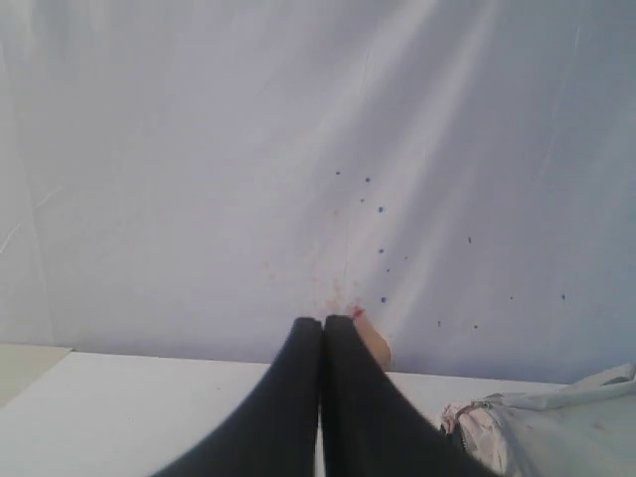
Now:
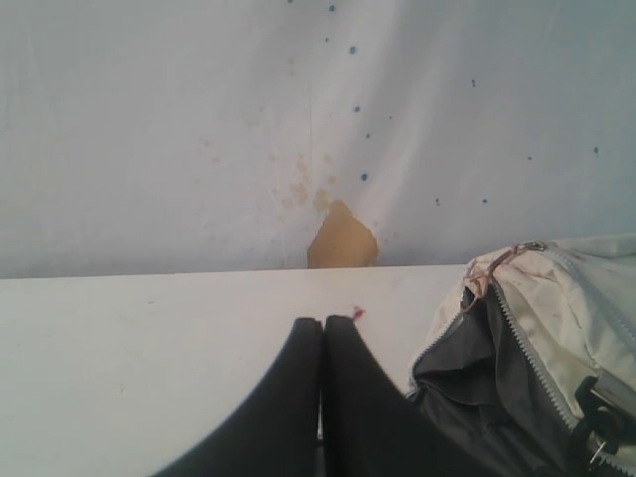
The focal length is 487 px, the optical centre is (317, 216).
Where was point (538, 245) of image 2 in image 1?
[486, 405]
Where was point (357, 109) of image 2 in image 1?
[381, 251]
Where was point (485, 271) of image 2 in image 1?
[453, 416]
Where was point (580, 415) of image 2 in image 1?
out of view
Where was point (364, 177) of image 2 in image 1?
[383, 299]
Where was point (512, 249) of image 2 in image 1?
[471, 404]
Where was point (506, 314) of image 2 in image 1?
[464, 446]
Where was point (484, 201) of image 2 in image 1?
[475, 326]
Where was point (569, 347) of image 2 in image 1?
out of view
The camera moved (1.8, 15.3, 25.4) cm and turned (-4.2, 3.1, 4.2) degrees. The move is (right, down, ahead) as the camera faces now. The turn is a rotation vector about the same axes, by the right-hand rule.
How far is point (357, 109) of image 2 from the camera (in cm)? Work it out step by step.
Same point in image 1: (381, 251)
Lens distortion: small
Corrected for the turn = (381, 251) rotated by (4.2, -3.1, -4.2) degrees = (355, 211)
Disparity in y = 211 - 109 = 102 px
Pixels from centre = 211 - 216 = -5 px
Depth = (focal length * move down - pixels from centre * move ahead) / disparity = (487 * 15.3 - (-5) * 25.4) / 102 = (7451.1 - (-127)) / 102 = 7578.1 / 102 = 74.3 cm
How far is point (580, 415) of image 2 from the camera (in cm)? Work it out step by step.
Same point in image 1: out of view, so can't triangulate
Estimated depth ~ 33.1 cm
